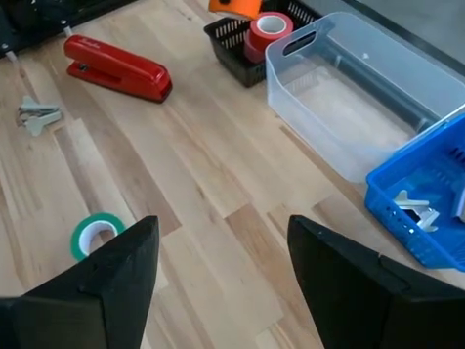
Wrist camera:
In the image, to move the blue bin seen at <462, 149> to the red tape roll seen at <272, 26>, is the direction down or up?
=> up
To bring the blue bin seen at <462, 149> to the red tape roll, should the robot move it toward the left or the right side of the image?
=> left
